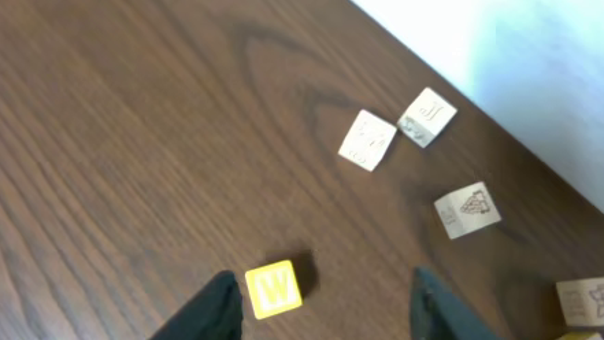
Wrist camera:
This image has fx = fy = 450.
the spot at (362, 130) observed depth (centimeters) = 32.6
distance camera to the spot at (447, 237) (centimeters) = 33.9
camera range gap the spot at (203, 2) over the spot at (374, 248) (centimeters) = 5.0
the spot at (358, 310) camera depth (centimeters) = 31.7
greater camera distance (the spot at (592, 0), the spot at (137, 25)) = spot at (137, 25)
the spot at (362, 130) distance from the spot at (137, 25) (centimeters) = 20.8
